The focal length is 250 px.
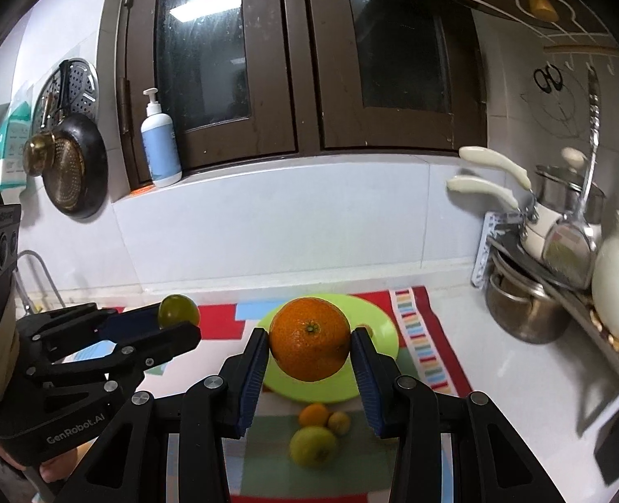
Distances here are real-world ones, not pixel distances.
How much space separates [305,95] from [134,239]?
42.5cm

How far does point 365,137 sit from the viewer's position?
0.420 meters

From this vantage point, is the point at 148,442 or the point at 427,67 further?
the point at 427,67

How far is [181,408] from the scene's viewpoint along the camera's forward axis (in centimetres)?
5.9

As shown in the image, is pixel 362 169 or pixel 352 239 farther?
pixel 352 239

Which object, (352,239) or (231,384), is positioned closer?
(231,384)

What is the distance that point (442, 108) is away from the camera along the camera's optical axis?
39.3cm

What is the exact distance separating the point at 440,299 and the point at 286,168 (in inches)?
14.51

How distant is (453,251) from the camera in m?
0.451

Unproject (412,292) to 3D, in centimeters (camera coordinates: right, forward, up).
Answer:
(18.8, 43.5, -7.4)

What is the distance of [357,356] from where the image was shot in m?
0.100

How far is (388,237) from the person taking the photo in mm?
436

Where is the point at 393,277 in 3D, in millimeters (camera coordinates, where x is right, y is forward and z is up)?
(157, 454, -48)

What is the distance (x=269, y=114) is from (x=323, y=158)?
128 millimetres

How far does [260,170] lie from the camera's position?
1.257 ft

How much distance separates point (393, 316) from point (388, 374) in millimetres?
358

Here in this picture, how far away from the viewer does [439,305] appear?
42.5 centimetres

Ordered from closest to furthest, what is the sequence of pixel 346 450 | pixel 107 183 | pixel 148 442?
1. pixel 148 442
2. pixel 346 450
3. pixel 107 183

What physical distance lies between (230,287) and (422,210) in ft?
1.248

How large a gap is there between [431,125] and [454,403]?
48.9cm

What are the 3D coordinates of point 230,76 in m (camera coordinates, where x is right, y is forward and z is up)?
(-0.145, 0.370, 0.324)

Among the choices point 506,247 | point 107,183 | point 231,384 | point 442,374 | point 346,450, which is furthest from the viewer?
point 107,183

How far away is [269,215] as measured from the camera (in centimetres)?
41.5
